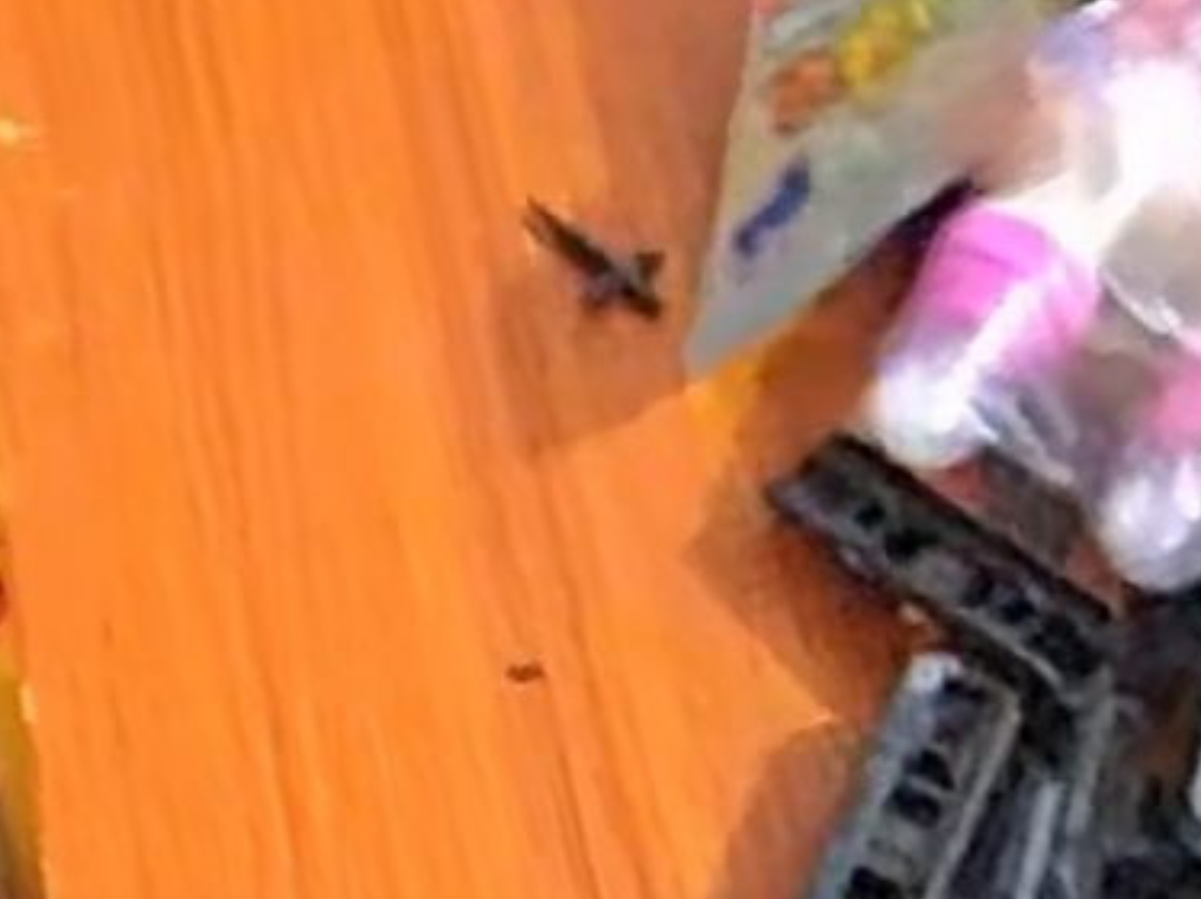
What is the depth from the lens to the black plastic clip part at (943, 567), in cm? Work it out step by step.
Edge pixels: (789, 468), (1101, 672)
True span parallel to the image plane ≈ 6.7 cm
Span in the image = √((1101 − 789)² + (672 − 468)²) = 373 px
Focal length ≈ 2510 px
Depth = focal length × true span / span in the image = 2510 × 6.7 / 373 = 45.1 cm
